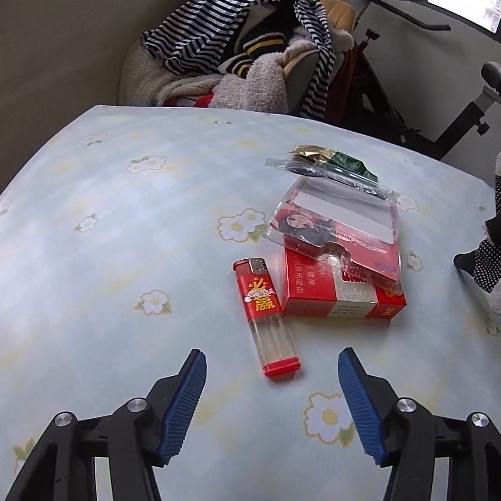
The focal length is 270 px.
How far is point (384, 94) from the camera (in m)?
0.755
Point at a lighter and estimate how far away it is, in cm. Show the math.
Location: (266, 313)
Opposite edges: (249, 322), (281, 312)
Span in pixels = √((281 - 249)² + (322 - 312)²) = 34 px
Physical span ≈ 2.1 cm
Depth = focal length × physical span / span in pixels = 270 × 2.1 / 34 = 16.7 cm
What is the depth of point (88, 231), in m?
0.192
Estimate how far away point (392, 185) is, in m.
0.308
